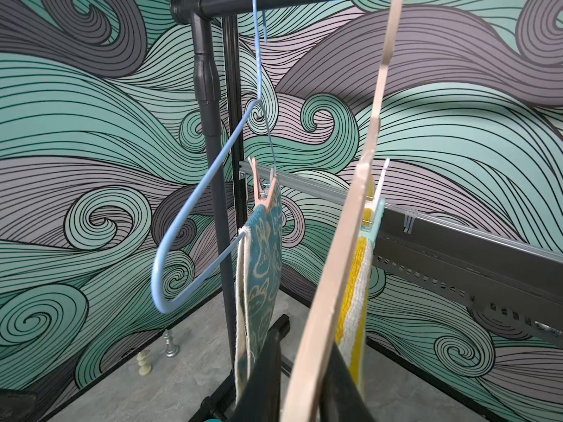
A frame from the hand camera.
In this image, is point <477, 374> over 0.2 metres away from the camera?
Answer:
yes
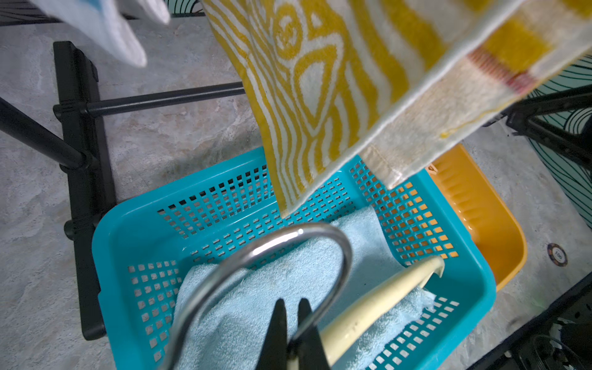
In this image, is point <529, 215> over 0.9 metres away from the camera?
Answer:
no
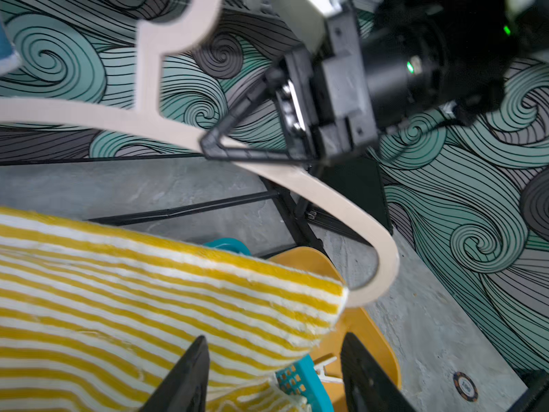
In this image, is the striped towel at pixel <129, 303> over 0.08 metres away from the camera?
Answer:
yes
